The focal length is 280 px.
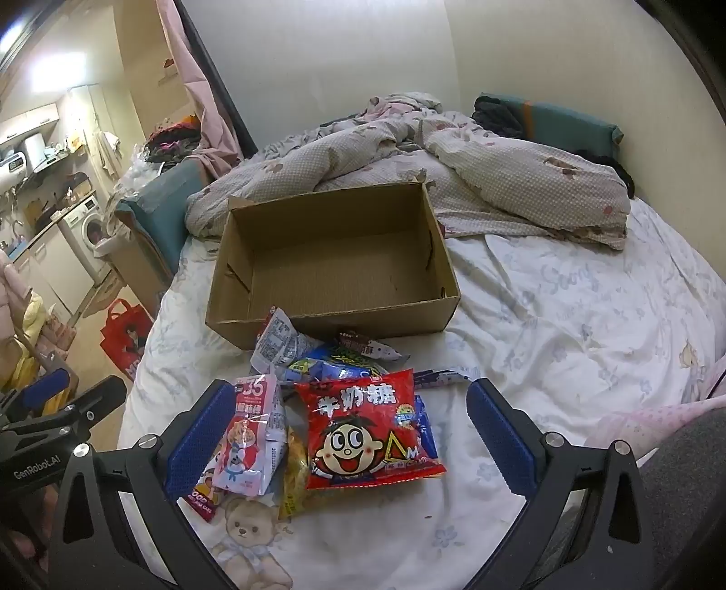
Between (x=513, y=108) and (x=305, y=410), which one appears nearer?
(x=305, y=410)

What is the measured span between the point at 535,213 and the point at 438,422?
1.364 feet

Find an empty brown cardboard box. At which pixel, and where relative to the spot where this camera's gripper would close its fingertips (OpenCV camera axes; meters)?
(336, 259), offset (-0.025, -0.102, 0.299)

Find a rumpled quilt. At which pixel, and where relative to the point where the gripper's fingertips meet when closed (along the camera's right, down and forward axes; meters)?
(454, 168), offset (0.227, -0.334, 0.414)

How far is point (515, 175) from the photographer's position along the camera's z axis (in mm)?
413

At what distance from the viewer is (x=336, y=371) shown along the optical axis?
0.833 ft

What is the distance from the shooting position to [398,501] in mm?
203

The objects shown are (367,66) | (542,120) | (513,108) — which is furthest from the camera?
(367,66)

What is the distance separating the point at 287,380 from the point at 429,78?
187.0cm

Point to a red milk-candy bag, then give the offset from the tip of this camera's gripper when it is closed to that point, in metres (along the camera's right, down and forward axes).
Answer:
[368,436], offset (0.011, 0.061, 0.057)

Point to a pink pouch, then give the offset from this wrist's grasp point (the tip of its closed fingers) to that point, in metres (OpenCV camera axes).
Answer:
(254,436), offset (-0.081, 0.073, 0.071)

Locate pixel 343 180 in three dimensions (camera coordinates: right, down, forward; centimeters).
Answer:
(-2.1, -29.1, 62.7)

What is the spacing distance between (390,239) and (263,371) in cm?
28.5

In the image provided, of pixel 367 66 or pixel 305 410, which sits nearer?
pixel 305 410

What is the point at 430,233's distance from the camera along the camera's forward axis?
1.133 feet

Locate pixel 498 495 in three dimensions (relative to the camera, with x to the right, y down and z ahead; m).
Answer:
(0.133, 0.176, 0.182)

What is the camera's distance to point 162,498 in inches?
1.70

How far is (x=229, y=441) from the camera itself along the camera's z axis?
0.662ft

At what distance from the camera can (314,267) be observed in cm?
42.5

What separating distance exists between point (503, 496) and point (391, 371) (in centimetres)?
19.0

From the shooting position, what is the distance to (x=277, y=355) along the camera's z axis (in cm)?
26.0
